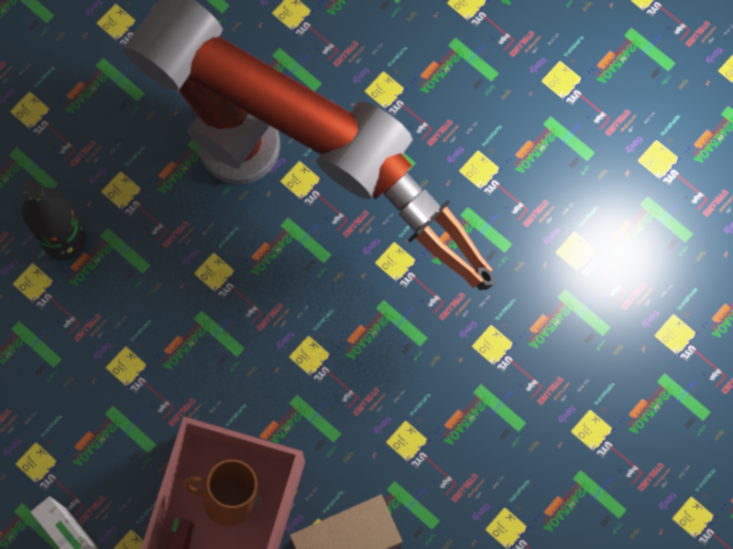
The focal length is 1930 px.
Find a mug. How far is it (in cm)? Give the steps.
Position in the image: (226, 491)
Endpoints: (213, 467), (240, 523)
Apparent size = sqrt((240 - 213)^2 + (523 - 467)^2) = 62 px
True size ≈ 10.5 cm
Depth = focal length * true size / apparent size = 1930 * 10.5 / 62 = 326.9 cm
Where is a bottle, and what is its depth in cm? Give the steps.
Position in the image: (52, 221)
Endpoints: (32, 232), (70, 207)
Apparent size = sqrt((70 - 32)^2 + (232 - 207)^2) = 45 px
True size ≈ 7.2 cm
Depth = focal length * true size / apparent size = 1930 * 7.2 / 45 = 308.8 cm
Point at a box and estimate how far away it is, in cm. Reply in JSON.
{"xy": [353, 529], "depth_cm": 312.1}
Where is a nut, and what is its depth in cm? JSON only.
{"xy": [485, 278], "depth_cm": 310.6}
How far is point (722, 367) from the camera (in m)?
3.246
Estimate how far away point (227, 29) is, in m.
3.394
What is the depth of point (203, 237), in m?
3.305
